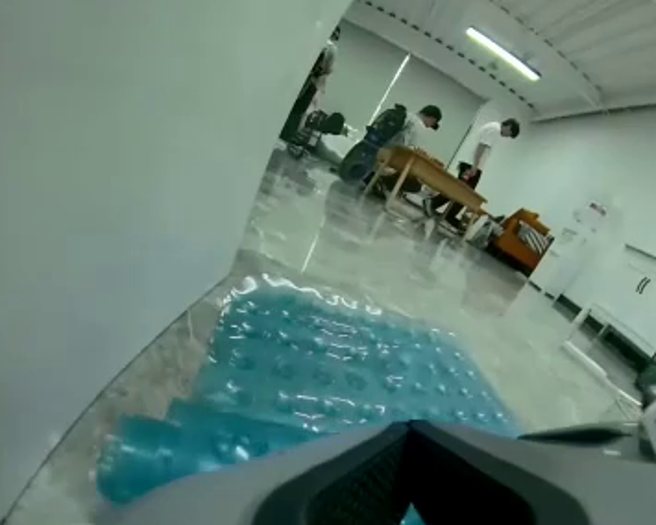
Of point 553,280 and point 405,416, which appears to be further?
point 553,280

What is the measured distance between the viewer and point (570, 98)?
2981 millimetres

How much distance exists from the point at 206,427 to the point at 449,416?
0.834 ft

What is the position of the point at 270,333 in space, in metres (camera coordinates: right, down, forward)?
(-0.065, 0.077, 0.309)

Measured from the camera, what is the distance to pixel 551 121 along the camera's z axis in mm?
3643

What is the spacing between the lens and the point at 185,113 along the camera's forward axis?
169 millimetres

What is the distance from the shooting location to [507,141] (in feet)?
13.996

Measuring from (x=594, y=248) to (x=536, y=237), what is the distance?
69.9 centimetres

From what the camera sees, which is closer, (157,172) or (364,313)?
(157,172)

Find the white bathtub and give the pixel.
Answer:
(24, 193)

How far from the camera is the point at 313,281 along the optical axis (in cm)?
46.9

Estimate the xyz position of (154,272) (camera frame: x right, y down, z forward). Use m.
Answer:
(-0.135, 0.006, 0.212)

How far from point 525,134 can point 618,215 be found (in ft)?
10.037

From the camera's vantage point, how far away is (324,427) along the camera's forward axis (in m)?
0.218

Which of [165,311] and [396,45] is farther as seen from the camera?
[396,45]

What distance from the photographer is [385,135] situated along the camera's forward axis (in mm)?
2293

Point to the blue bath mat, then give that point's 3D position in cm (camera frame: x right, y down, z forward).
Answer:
(339, 378), at (0.8, 12.1, 28.2)

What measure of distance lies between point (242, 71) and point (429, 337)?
44.0cm

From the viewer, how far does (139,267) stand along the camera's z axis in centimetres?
19.0
